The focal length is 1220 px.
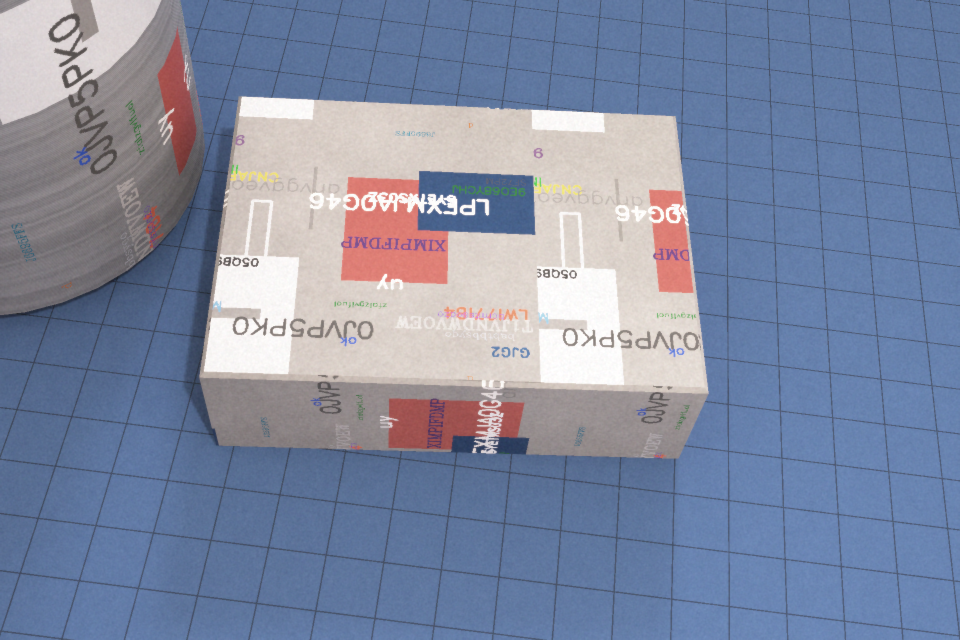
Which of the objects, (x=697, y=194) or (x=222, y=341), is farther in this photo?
(x=697, y=194)

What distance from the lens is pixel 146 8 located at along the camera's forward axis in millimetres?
207

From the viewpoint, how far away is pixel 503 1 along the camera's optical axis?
0.982 feet

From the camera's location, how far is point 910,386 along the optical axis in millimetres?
247

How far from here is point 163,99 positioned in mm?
224

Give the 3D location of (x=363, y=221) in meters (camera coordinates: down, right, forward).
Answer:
(-0.018, -0.022, 0.226)

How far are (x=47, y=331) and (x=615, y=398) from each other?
0.370ft

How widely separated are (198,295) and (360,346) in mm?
52

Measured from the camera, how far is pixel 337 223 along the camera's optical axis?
226 millimetres

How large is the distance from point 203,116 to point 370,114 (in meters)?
0.05

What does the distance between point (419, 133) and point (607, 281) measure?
4.9cm

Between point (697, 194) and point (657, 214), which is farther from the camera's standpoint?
point (697, 194)

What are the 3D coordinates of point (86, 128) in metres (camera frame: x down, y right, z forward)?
(-0.033, -0.067, 0.207)

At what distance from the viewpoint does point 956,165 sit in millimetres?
280

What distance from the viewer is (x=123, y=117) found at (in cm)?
21.4

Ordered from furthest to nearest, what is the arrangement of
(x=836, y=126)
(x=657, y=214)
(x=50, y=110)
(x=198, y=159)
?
1. (x=836, y=126)
2. (x=198, y=159)
3. (x=657, y=214)
4. (x=50, y=110)

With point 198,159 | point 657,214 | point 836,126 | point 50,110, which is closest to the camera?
point 50,110

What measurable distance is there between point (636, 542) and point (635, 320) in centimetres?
4.1

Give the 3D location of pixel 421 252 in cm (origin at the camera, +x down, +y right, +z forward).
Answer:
(-1.2, -1.1, 22.3)

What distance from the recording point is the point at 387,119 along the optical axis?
0.788 feet

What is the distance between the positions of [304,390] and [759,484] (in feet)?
0.29

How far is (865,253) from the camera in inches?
10.42
